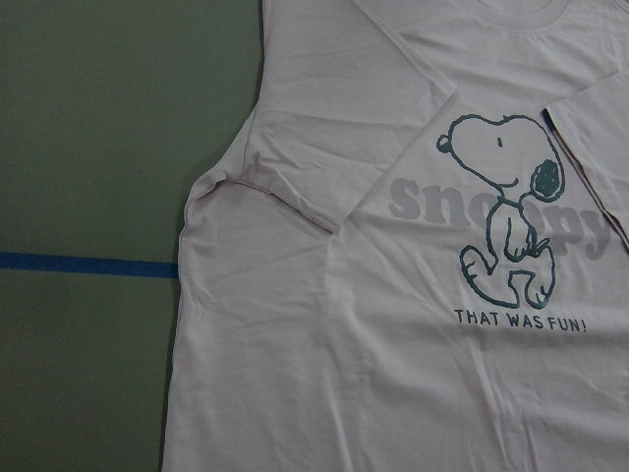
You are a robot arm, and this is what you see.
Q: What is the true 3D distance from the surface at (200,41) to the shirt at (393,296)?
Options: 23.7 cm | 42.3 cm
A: 23.7 cm
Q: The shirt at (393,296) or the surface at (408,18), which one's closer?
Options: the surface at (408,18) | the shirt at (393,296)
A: the shirt at (393,296)
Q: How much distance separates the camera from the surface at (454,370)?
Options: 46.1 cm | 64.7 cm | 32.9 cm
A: 32.9 cm
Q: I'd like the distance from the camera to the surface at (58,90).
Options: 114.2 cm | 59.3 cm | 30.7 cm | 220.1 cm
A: 30.7 cm
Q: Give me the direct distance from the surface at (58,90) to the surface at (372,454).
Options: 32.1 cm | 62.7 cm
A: 32.1 cm
